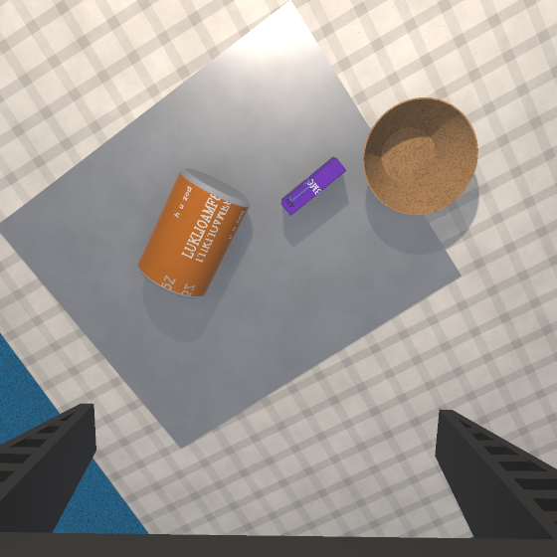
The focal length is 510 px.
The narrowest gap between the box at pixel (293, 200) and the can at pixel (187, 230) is 31 mm.
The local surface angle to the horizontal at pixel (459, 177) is 66°.
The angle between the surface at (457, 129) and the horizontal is 64°.
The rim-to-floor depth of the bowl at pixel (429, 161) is 47 mm.
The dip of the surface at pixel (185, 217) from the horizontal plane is 17°.
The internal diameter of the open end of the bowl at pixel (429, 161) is 102 mm.
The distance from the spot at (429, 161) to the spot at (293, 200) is 145 mm.
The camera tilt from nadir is 16°.
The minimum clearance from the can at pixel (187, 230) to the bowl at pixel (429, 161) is 113 mm.
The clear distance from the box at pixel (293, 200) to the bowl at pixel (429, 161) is 17 mm.
